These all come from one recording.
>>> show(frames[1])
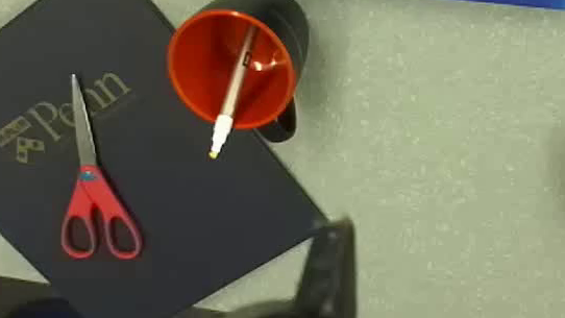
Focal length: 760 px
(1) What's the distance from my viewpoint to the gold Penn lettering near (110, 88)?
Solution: 65.8cm
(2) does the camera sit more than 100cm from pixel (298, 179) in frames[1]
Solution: no
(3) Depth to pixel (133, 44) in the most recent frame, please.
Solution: 63.7cm
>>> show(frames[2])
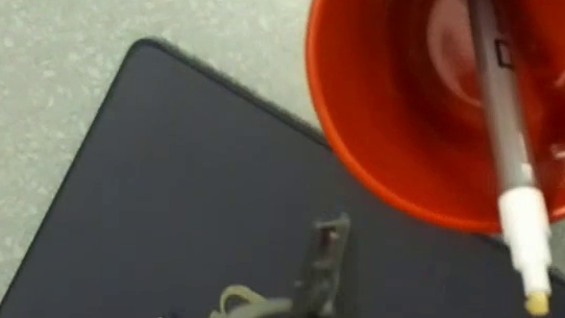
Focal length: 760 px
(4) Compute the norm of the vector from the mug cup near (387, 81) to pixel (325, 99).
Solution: 4.8cm
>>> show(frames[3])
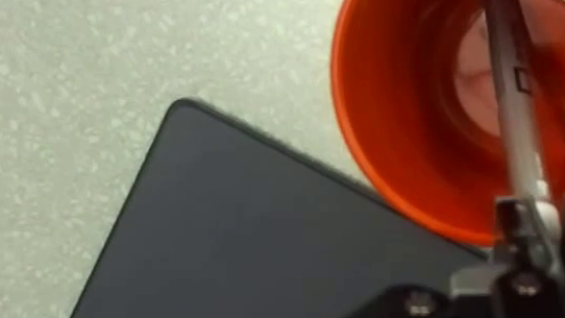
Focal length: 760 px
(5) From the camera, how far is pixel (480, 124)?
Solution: 25.6cm
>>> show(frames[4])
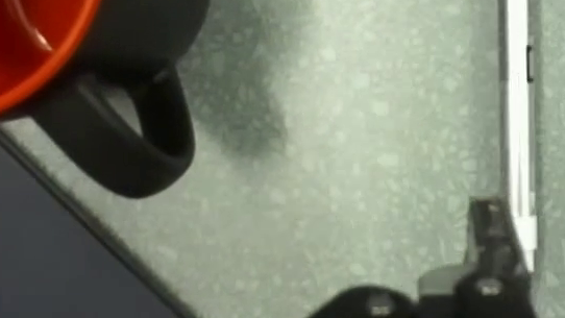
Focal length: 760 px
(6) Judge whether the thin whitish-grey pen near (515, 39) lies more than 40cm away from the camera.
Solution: no
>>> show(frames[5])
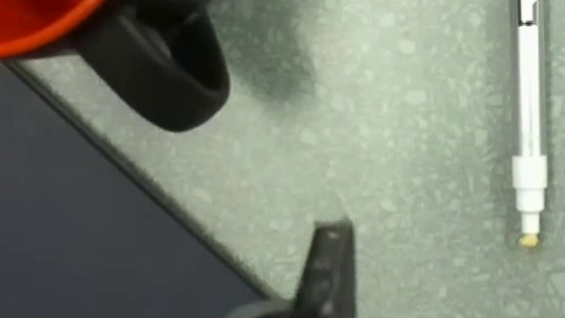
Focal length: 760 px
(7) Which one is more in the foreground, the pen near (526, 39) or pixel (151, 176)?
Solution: the pen near (526, 39)
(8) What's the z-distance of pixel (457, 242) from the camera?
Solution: 24.8cm
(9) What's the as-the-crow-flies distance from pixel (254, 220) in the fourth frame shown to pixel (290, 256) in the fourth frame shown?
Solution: 1.7cm
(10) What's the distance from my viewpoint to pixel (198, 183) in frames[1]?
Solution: 68.3cm
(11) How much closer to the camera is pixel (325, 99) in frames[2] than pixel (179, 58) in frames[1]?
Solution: 36.4cm
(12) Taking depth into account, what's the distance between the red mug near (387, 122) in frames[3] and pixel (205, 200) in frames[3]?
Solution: 10.5cm
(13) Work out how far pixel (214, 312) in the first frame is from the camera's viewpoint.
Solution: 79.7cm
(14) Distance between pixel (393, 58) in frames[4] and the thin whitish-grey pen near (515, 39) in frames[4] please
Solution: 3.9cm
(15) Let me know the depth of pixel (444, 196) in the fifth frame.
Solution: 24.8cm
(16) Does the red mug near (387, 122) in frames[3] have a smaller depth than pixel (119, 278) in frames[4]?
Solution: yes
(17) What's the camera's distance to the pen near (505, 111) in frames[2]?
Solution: 18.9cm
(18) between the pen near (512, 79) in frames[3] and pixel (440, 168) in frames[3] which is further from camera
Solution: pixel (440, 168) in frames[3]
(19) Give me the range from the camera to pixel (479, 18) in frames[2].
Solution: 20.9cm
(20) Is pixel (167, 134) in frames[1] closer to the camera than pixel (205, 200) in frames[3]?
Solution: no
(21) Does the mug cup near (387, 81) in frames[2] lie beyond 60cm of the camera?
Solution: no
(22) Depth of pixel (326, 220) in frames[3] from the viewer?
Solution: 28.2cm
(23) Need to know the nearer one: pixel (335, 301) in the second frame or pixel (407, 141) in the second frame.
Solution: pixel (335, 301) in the second frame
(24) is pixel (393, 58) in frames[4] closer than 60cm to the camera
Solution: yes
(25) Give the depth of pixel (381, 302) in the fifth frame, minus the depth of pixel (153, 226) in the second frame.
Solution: -4.2cm
